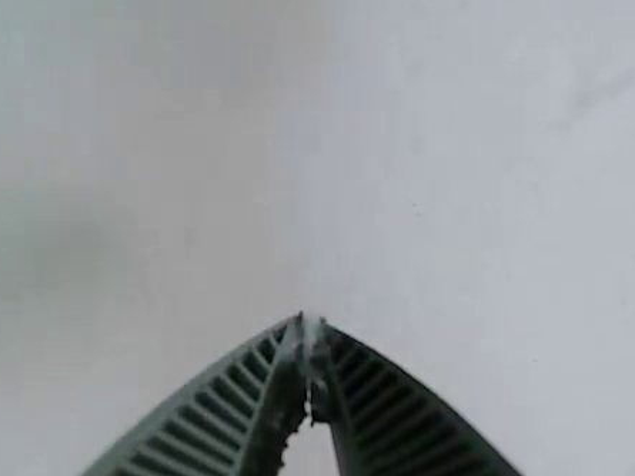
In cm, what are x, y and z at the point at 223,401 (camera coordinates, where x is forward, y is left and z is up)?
(10.1, 1.5, -2.5)

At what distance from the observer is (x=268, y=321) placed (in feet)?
0.637

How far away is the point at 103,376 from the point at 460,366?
0.107 meters

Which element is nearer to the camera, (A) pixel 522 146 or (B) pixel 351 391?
(B) pixel 351 391

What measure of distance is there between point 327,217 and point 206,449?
10.4cm

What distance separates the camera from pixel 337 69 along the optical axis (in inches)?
7.20

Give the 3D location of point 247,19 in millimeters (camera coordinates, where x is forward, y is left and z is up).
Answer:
(183, 20, 62)

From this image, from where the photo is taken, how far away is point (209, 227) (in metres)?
0.192

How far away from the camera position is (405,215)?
18.7 centimetres

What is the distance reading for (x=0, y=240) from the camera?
197 mm

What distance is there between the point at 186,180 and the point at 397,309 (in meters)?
0.073

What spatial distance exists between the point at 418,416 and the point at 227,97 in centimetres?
11.7

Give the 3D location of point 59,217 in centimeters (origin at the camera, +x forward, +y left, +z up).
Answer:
(19.5, 7.6, 0.6)

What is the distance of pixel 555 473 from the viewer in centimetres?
19.4

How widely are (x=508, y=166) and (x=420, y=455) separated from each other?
0.366ft

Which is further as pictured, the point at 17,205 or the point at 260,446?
the point at 17,205

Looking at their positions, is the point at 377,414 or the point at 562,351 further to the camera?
the point at 562,351

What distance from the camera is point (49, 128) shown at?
0.190 m

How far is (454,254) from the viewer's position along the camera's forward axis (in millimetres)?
188

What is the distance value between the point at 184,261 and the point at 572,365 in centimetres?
12.0

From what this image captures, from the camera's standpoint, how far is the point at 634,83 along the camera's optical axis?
6.99 inches
